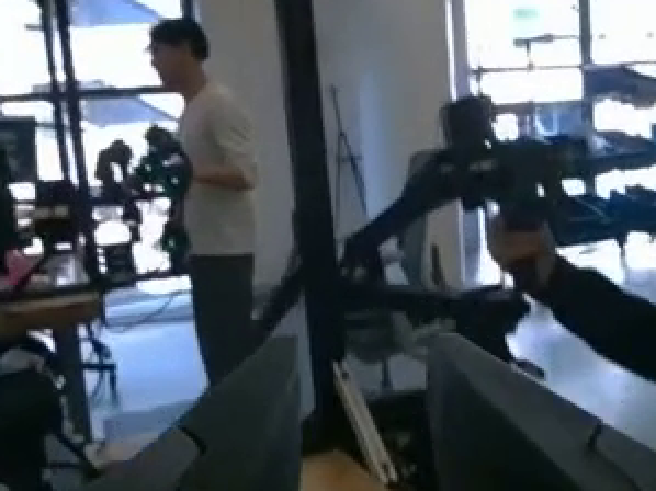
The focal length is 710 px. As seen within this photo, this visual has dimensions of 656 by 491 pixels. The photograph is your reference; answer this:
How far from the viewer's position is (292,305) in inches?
32.35

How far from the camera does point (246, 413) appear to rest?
0.077m

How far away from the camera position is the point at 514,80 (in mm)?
4754

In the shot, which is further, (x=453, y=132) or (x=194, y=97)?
(x=194, y=97)

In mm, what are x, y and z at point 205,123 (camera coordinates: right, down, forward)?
(-395, -388, 2263)

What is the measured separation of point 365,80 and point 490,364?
15.434ft

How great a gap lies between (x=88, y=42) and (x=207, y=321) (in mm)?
2607

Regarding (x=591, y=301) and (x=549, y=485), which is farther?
(x=591, y=301)

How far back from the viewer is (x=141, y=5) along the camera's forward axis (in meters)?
4.341

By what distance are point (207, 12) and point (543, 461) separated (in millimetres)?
4595

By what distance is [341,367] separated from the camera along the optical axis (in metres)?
0.842

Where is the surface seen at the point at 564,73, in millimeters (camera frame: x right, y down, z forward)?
(1585, -1156, 4827)

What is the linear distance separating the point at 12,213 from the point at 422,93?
4.080 metres

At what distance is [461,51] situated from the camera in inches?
177.74

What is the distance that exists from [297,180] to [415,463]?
0.385 metres

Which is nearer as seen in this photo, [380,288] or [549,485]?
[549,485]

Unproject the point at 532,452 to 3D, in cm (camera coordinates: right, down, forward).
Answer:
(2.0, 2.0, 7.0)

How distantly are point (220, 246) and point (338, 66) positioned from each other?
2.708 m

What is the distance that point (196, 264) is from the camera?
2.369m

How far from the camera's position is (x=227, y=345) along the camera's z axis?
2.396 m

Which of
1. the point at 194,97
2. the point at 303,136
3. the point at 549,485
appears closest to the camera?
the point at 549,485

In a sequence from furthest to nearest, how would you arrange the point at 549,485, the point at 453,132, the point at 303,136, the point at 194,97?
the point at 194,97 > the point at 453,132 > the point at 303,136 > the point at 549,485

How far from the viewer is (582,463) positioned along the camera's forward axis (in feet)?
0.219
